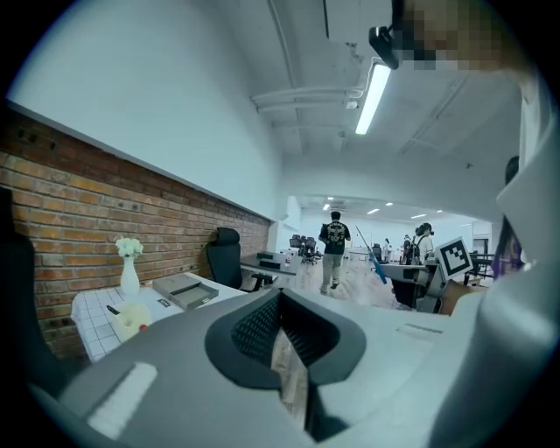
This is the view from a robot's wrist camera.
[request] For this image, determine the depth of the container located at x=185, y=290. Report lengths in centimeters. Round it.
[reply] approx. 60 centimeters
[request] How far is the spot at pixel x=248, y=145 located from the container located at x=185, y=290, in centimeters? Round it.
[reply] approx. 157 centimeters
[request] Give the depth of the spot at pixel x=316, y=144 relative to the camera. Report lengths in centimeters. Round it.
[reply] approx. 284 centimeters
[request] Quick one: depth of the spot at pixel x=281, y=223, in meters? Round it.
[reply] approx. 3.06 meters
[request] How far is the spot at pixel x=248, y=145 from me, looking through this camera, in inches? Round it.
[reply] approx. 57 inches
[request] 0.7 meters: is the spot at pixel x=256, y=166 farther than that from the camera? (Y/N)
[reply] Y
